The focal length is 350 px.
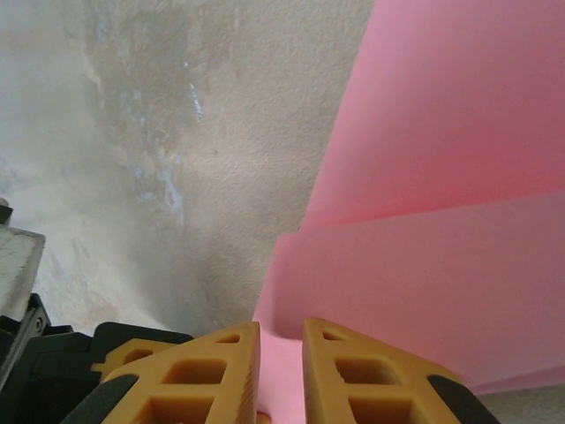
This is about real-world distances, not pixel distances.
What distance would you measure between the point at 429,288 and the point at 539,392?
0.03 meters

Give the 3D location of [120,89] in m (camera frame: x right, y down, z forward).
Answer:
(-0.067, -0.050, 0.145)

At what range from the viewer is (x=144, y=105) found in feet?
0.45

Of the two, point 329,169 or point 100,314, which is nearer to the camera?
point 329,169

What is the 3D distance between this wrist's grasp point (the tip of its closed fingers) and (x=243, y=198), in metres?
0.04

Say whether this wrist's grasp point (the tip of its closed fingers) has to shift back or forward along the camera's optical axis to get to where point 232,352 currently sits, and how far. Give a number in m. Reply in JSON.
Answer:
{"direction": "back", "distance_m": 0.021}

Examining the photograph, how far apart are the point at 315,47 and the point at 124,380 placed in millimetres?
80

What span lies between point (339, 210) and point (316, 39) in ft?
0.13

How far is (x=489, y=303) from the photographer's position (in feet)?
0.19

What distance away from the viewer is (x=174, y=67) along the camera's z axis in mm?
117

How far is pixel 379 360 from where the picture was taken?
2.81 inches

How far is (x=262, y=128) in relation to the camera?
0.325ft

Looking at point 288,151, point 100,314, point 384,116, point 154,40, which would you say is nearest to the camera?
point 384,116

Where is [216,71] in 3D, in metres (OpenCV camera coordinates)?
(-0.019, -0.041, 0.104)

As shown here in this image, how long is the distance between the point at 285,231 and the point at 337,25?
5.7 cm

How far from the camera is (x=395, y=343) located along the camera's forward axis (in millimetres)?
71

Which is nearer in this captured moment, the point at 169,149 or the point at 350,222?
the point at 350,222

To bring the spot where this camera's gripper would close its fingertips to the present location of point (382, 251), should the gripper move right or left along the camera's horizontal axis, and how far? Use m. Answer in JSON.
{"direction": "right", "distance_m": 0.020}

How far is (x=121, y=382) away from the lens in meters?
0.06

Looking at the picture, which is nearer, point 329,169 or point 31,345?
point 329,169

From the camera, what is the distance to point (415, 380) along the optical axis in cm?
6.2

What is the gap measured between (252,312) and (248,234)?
0.03 m

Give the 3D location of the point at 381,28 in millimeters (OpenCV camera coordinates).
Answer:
(20, -36, 69)

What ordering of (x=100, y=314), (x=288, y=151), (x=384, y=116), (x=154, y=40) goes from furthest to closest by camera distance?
(x=100, y=314), (x=154, y=40), (x=288, y=151), (x=384, y=116)

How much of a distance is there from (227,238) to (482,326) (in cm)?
8.6

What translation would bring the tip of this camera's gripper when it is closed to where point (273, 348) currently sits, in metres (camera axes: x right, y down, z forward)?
(-0.003, 0.007, 0.008)

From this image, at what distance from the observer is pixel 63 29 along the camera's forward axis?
164mm
